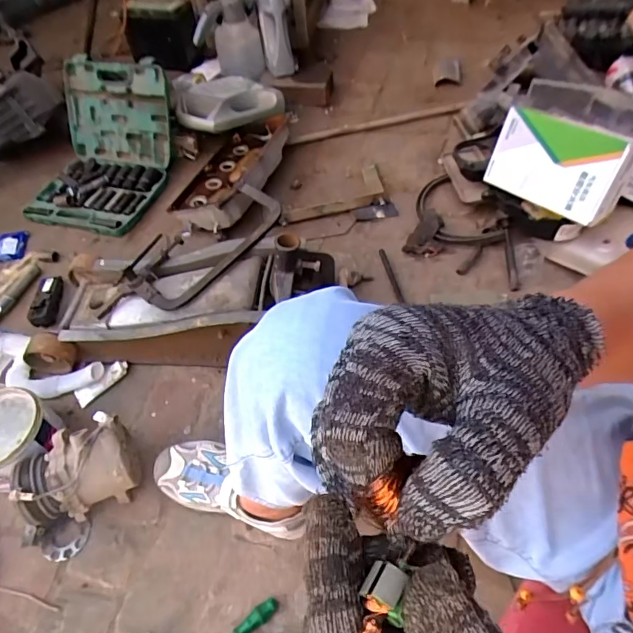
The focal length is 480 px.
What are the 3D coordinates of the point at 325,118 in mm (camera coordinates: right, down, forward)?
(29, -614, 1485)

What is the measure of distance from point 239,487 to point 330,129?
1.125 m

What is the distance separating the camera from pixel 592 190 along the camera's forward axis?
0.846m

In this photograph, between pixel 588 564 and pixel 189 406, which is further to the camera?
pixel 189 406

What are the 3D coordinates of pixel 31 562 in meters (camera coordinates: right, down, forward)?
(-0.442, 0.381, 0.741)

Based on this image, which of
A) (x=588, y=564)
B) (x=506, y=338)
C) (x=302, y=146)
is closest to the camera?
(x=506, y=338)

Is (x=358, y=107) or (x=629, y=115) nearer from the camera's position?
(x=629, y=115)

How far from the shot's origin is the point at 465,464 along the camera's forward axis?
0.497 ft

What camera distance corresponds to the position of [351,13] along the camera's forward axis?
203.4cm

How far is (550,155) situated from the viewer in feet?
2.888

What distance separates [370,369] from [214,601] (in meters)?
0.682

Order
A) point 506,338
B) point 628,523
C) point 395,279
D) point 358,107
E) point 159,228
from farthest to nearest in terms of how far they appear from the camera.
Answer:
point 358,107, point 159,228, point 395,279, point 628,523, point 506,338

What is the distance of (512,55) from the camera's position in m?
1.353

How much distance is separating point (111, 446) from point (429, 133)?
46.60 inches

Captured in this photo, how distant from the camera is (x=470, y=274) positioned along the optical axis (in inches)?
40.50

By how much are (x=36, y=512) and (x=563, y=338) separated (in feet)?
2.622

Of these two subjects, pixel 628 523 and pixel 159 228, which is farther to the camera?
pixel 159 228

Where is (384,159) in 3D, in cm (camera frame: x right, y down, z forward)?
(18.6, -42.9, 131.0)

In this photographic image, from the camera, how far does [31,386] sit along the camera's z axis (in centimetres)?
91.9

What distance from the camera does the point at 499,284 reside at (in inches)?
39.54

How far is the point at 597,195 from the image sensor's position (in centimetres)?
84.6

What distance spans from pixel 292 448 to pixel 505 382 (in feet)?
0.741

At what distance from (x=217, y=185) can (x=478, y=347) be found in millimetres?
1188
